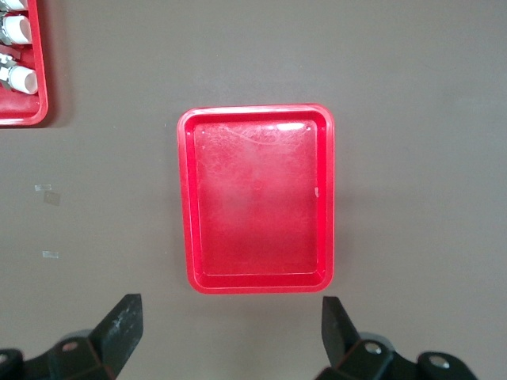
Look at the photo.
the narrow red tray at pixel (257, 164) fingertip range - 15.9in.
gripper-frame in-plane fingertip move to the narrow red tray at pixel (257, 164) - 0.7in to the right; 2.5in up.
